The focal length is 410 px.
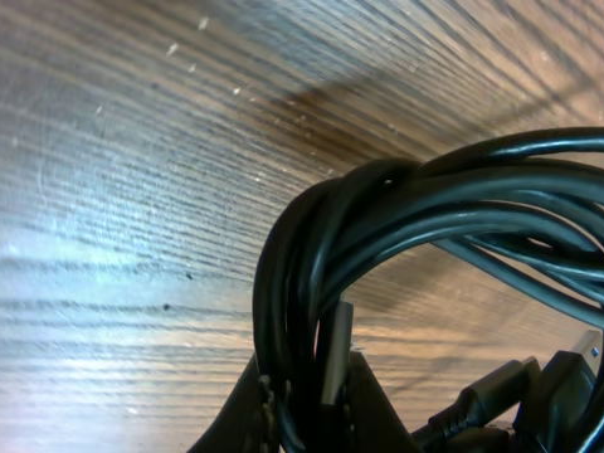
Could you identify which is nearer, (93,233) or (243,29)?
(243,29)

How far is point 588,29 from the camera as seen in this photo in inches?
5.29

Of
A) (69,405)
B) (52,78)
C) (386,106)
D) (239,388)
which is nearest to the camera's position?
(239,388)

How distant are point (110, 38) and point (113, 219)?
0.06 m

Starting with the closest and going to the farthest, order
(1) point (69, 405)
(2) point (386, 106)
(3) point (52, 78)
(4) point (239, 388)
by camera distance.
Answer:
(4) point (239, 388), (3) point (52, 78), (2) point (386, 106), (1) point (69, 405)

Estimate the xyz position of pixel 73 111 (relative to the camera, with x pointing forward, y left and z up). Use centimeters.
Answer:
(11.6, 6.3, 3.2)

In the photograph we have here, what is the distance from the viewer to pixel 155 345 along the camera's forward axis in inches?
6.59

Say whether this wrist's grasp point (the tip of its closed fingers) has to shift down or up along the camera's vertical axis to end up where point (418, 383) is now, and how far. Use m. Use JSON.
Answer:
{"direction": "down", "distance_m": 0.052}

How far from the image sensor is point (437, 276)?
181mm

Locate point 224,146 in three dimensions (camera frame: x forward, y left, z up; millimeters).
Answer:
(130, 24, 25)

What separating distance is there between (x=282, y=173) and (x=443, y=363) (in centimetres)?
14.6

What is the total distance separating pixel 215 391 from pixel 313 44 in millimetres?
154

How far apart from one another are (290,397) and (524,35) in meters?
0.13

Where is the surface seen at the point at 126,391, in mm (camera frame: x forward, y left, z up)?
(178, 75, -71)

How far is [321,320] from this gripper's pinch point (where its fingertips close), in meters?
0.01

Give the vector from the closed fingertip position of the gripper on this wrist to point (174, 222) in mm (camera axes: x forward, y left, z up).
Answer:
(45, 46, 35)

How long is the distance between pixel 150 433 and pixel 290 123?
0.16 meters

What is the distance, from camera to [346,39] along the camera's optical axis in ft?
0.40

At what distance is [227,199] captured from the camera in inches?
5.50

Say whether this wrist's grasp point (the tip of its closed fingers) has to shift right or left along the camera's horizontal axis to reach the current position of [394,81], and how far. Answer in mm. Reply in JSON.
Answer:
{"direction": "right", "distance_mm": 27}

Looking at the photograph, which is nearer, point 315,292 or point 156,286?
point 315,292

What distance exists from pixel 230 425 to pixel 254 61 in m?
0.10

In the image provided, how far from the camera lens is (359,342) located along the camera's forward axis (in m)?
0.19

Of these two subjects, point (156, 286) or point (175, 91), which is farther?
point (156, 286)

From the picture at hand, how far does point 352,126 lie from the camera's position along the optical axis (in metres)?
0.14

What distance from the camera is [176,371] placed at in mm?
178

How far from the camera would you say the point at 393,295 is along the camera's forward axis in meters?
0.18
